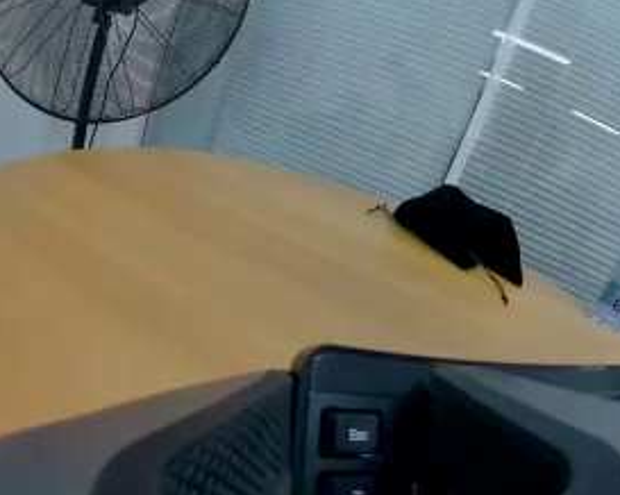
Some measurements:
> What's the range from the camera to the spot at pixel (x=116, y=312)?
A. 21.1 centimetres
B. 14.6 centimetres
A
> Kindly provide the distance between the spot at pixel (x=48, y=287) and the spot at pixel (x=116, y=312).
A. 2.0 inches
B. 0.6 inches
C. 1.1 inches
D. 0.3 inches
A
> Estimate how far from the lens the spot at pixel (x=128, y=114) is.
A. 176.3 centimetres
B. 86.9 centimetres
B
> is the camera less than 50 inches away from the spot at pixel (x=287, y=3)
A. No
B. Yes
B
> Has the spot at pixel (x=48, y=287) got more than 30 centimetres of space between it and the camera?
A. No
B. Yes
A
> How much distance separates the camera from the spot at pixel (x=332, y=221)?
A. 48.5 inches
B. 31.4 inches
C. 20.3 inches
C
